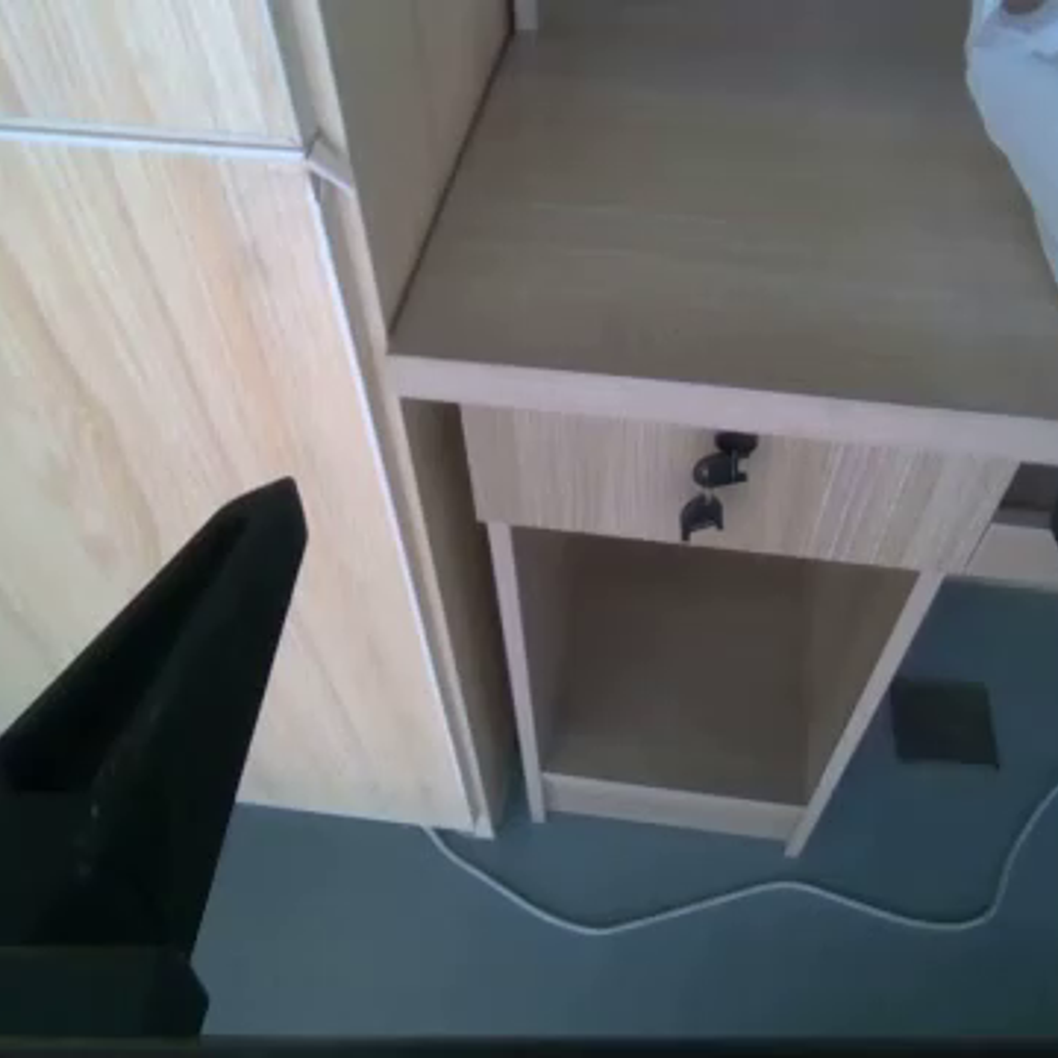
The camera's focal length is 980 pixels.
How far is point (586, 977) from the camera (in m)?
0.91
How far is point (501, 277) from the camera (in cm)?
48.3
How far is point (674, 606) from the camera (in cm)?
100.9
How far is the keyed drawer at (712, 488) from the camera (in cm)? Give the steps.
Real size ≈ 27.5 cm
Opposite edges: (472, 464), (989, 517)
Size in the image = √((989 − 472)² + (517 − 464)²) = 520 px
Depth = focal length × real size ÷ size in the image = 980 × 27.5 ÷ 520 = 51.8 cm
